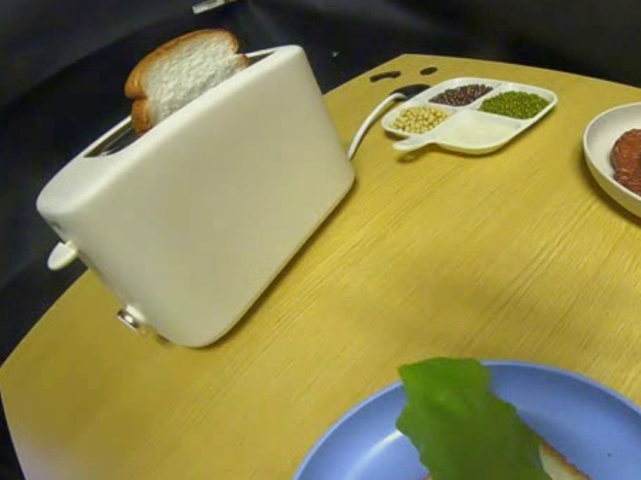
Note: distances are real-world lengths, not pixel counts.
> Calculate the distance from the spot at pixel column 286, row 171 to the spot at pixel column 495, row 64. No need to be exact.
436 mm
> Guess how far the spot at pixel column 94, row 178 is from the lens. No need to be exact.
250 mm
> What is the true 3D distance from the spot at pixel column 184, row 212 to the spot at pixel column 94, row 178? No need to be exact.
66 mm
> Please tell me whether the spot at pixel column 493, row 365 or the spot at pixel column 184, row 212 is farther from the camera.
The spot at pixel column 184, row 212
> Depth estimate for the spot at pixel column 495, row 64, please. No need to be exact.
605 mm
> What distance is the spot at pixel column 270, row 203 from the camera at? No need to be exact.
343 mm
